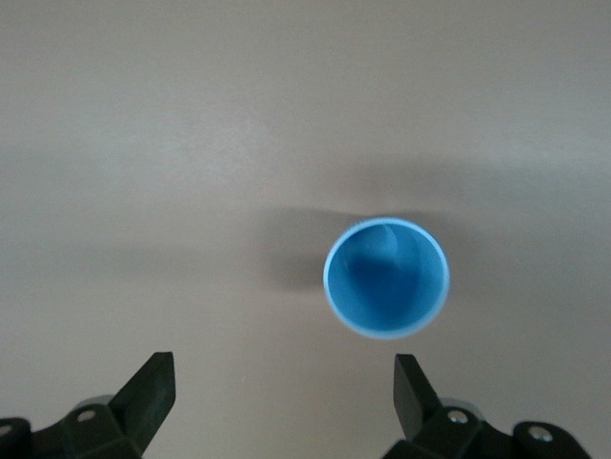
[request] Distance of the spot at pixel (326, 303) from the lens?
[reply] That's 37 cm.
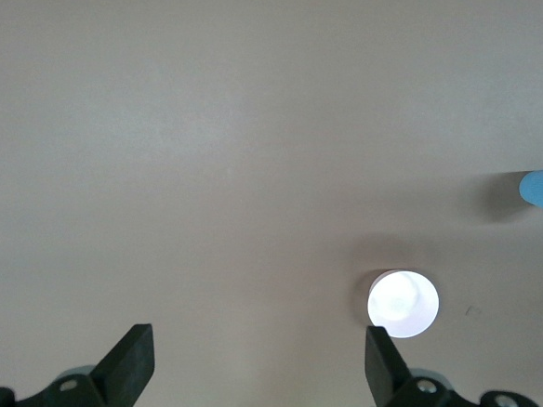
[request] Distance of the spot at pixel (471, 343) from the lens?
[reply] That's 64 cm.
